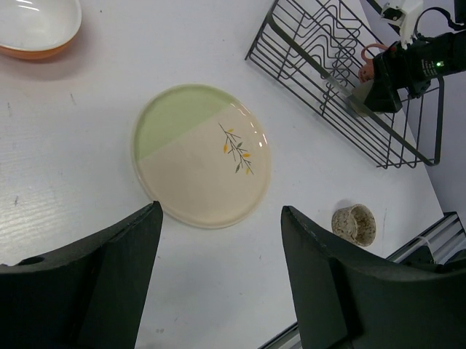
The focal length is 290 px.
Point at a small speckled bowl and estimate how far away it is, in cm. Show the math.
Position in the image: (353, 223)
Endpoints: (332, 225), (376, 225)
Size in the image = 376 - 332 = 44 px
True size ~ 8.0 cm
Depth = focal length * true size / size in the image = 290 * 8.0 / 44 = 52.7 cm
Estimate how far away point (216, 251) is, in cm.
38.6
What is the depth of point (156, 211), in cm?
14.1
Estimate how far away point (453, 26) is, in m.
0.421
